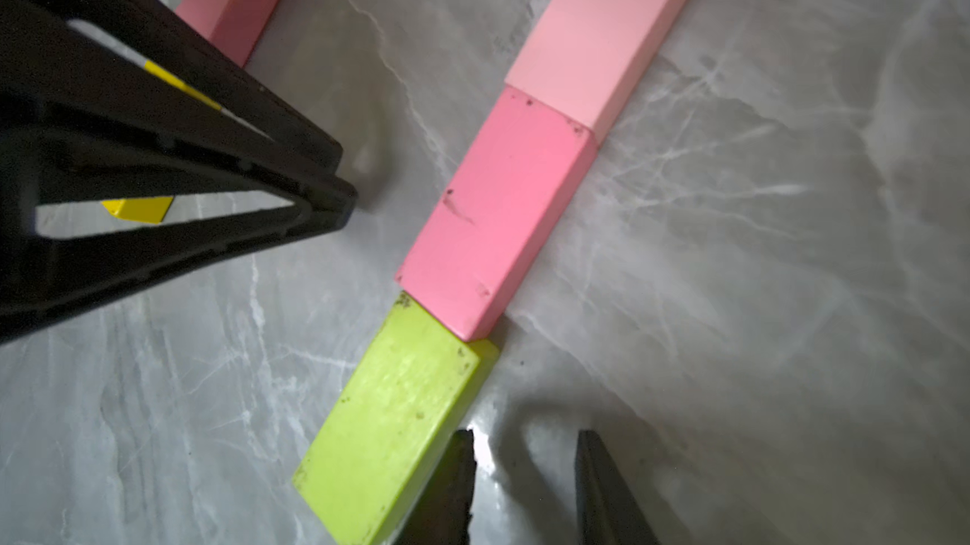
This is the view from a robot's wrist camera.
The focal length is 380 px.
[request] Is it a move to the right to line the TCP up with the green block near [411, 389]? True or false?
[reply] false
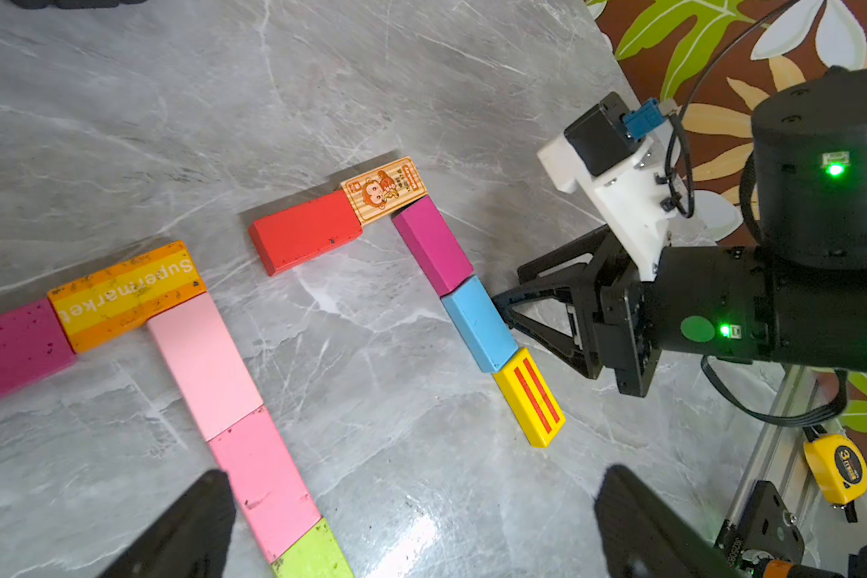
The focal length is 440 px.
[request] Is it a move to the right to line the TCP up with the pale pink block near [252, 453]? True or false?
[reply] false
